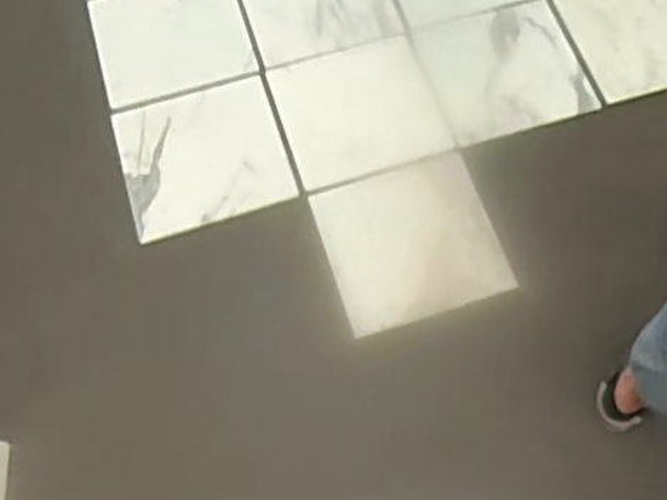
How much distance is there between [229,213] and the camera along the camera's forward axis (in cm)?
148.6

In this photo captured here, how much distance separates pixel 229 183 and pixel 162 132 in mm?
168

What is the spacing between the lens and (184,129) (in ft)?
5.132

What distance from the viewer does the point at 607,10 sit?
5.349 feet

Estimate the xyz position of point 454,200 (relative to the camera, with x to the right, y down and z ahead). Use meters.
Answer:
(0.210, -0.084, 1.359)

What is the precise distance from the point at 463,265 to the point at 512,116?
1.142 feet

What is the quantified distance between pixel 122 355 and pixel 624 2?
47.92 inches

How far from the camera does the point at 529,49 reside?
1.600 meters

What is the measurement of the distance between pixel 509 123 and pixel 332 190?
363 millimetres

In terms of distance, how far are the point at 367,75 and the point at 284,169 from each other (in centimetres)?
26.3

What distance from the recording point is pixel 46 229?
153.1 centimetres

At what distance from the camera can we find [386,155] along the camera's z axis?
149.0 cm

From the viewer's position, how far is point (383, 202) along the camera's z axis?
4.576 ft

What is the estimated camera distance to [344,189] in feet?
4.820

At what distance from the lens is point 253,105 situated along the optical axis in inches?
62.16

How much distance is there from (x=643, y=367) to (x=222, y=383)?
2.497ft

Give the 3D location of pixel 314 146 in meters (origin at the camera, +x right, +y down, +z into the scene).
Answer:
(-0.029, -0.193, 1.529)

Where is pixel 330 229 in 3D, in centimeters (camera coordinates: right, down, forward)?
(0.0, -3.6, 143.9)
